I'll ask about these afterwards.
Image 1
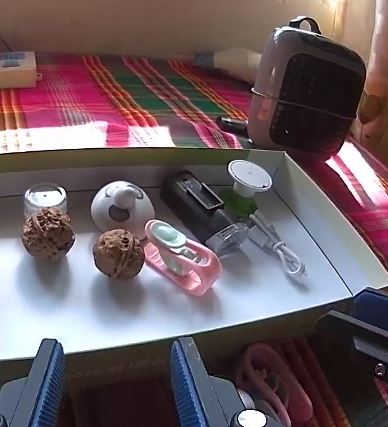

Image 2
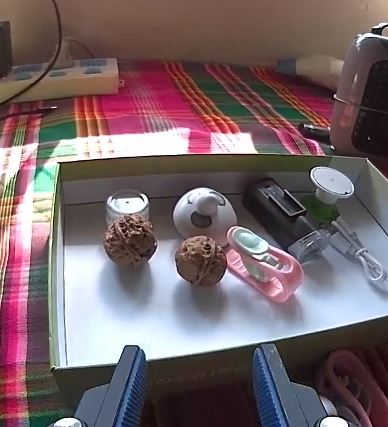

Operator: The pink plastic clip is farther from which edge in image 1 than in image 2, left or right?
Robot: Right
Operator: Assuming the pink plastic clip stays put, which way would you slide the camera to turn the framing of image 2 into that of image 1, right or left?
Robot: Right
